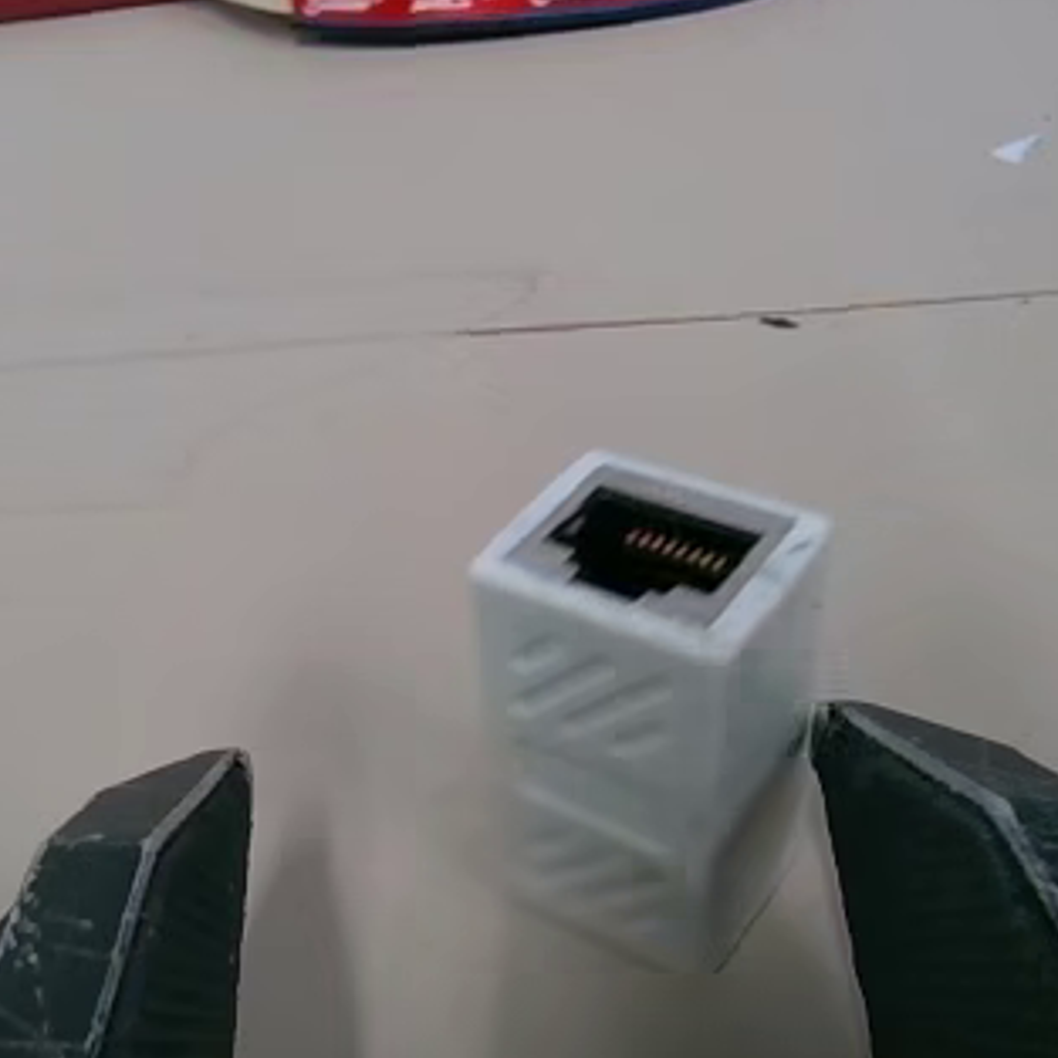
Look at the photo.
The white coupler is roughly 1 in across.
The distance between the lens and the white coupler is 4 in.
